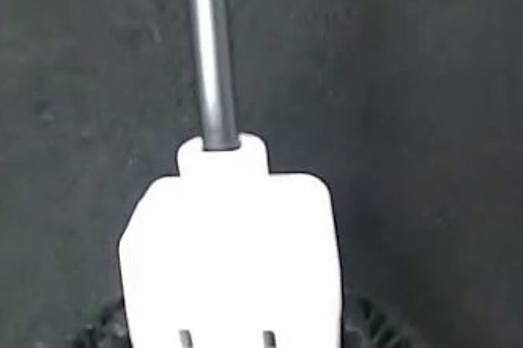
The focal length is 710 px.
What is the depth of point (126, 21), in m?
0.128
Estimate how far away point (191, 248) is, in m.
0.099
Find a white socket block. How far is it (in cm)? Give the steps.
Position in the image: (229, 255)
Opposite edges: (127, 313), (340, 309)
Apparent span = sqrt((340 - 127)^2 + (313 - 309)^2) = 213 px
True span ≈ 3.1 cm
Depth = focal length * true span / apparent span = 710 * 3.1 / 213 = 10.3 cm
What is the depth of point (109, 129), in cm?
13.1
